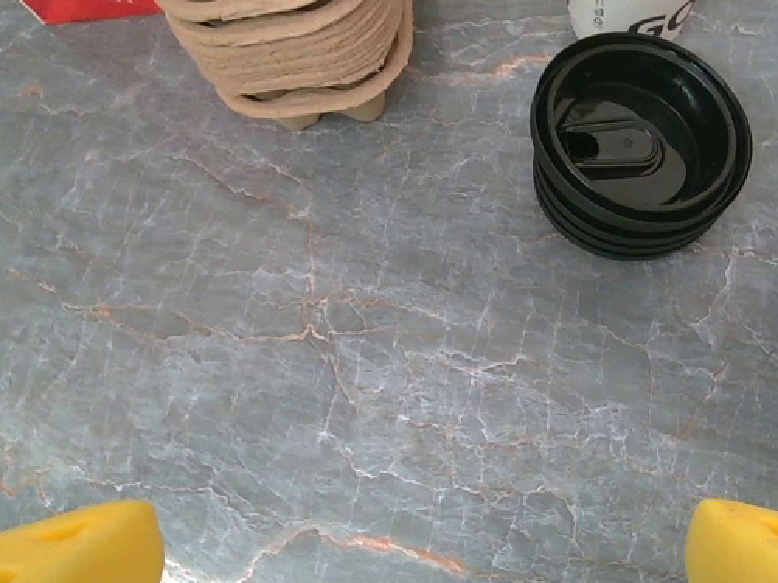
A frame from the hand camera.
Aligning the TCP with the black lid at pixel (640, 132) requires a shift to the right.
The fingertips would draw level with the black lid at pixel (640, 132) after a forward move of 197 mm.
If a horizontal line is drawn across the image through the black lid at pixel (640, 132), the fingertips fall below it.
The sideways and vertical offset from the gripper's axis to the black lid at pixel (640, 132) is 94 mm to the right and 23 mm up.
